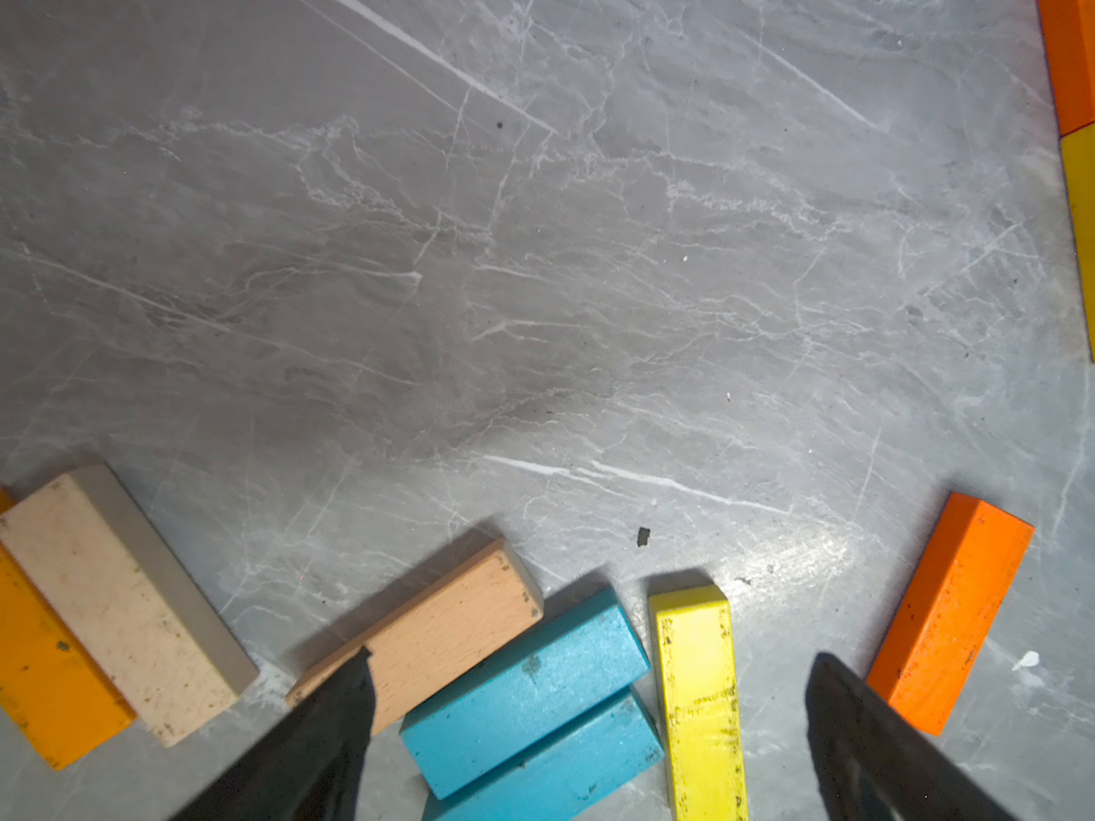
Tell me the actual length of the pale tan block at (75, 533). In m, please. 0.09m
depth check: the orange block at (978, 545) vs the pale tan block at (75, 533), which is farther The orange block
